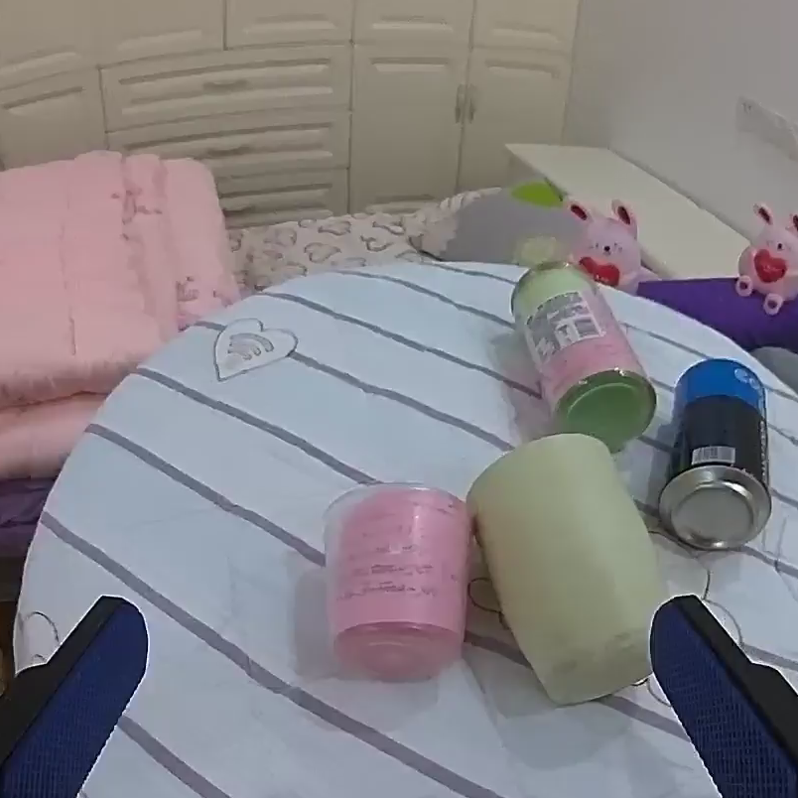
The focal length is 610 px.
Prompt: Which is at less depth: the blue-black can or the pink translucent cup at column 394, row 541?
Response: pink translucent cup

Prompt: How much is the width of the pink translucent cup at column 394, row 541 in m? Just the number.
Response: 0.06

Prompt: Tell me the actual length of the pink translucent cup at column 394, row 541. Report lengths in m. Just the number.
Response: 0.09

